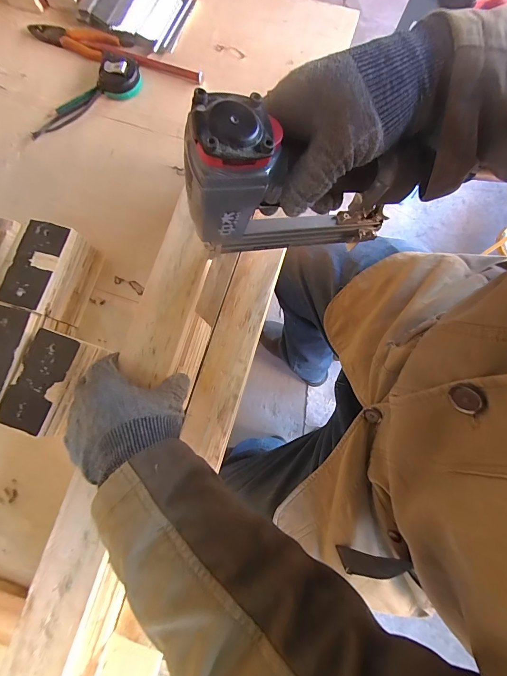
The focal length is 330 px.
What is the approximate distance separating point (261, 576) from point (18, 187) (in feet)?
2.104

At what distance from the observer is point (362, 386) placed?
402 millimetres

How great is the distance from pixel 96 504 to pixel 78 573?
0.122 meters

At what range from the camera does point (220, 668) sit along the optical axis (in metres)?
0.195

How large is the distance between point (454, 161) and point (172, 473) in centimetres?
32.8

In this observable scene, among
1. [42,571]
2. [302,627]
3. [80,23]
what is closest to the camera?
[302,627]

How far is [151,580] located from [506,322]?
285 millimetres

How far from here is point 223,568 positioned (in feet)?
0.714

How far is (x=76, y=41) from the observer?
0.580 m

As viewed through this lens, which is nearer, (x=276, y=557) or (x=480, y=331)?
(x=480, y=331)

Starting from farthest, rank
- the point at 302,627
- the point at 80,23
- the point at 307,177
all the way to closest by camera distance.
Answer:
the point at 80,23, the point at 307,177, the point at 302,627

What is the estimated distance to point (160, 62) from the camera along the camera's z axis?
0.563 m

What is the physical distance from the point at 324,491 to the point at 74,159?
25.17 inches

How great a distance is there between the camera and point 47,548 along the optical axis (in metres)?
0.323

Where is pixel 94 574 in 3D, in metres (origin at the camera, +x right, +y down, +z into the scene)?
(-0.148, 0.223, 0.318)

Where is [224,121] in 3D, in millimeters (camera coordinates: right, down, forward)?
(-17, -136, 207)

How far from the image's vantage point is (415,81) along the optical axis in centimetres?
21.0

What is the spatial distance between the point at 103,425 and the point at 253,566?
15.9 centimetres

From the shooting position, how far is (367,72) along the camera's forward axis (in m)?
0.208

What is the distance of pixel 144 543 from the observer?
231 mm

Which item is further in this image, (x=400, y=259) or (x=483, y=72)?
(x=400, y=259)

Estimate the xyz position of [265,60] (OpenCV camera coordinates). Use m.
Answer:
(0.023, -0.476, 0.558)

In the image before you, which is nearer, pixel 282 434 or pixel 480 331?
pixel 480 331
